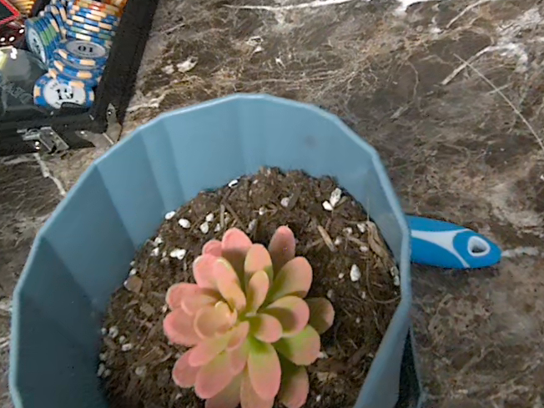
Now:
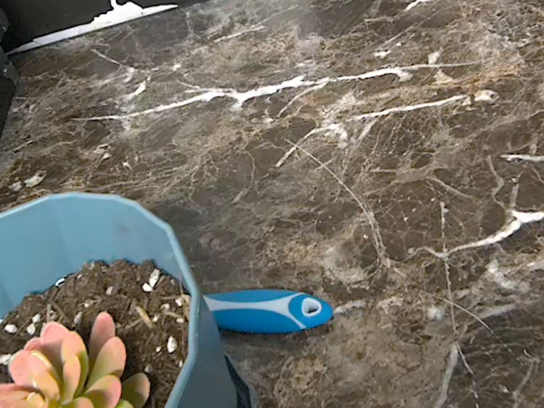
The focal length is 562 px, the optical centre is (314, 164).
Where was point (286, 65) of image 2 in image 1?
out of view
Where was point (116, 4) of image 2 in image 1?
out of view
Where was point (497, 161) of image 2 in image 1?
out of view
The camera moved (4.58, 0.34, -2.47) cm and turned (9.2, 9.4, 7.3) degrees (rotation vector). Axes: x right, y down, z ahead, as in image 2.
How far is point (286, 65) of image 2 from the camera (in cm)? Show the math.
Match in image 1: out of view, so can't triangulate
Depth by eye ≈ 46.3 cm
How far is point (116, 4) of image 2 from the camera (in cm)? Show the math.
Match in image 1: out of view, so can't triangulate
Depth by eye ≈ 57.1 cm
